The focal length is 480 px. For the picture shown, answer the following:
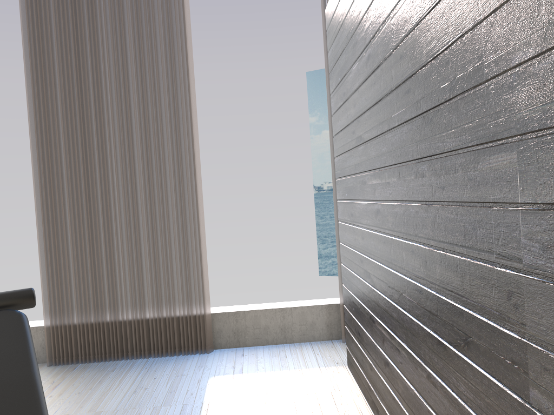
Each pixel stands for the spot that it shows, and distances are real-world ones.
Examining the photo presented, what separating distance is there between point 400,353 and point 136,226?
2132mm

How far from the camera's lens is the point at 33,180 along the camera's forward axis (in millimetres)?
3240

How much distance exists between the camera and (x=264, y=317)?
134 inches

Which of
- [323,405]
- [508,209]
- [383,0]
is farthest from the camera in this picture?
[323,405]

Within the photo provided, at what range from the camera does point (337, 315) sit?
11.3ft

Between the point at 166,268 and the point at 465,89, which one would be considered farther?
the point at 166,268

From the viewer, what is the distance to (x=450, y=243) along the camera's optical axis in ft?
4.03

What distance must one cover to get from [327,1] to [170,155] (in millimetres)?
1515

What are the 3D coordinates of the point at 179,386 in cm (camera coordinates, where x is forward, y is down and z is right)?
(277, 103, -56)

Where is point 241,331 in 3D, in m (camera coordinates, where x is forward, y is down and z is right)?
(3.41, 0.88, -0.26)

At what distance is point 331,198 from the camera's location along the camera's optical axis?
33.9 m

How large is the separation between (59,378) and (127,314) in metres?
0.55

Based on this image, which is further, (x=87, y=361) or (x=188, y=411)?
(x=87, y=361)

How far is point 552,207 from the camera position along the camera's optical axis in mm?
806

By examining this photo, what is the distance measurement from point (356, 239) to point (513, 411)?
1440 mm

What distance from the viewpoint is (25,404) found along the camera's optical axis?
153cm

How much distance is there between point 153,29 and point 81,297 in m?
1.89

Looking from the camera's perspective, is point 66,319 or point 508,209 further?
point 66,319

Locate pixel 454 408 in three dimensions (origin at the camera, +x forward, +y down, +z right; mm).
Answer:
(1276, 535, 471)

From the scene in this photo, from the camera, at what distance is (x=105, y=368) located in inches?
124

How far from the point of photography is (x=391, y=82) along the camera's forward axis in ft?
5.37

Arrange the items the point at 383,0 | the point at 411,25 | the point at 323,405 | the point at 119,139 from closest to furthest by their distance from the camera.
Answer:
the point at 411,25 < the point at 383,0 < the point at 323,405 < the point at 119,139

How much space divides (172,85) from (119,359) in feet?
6.27
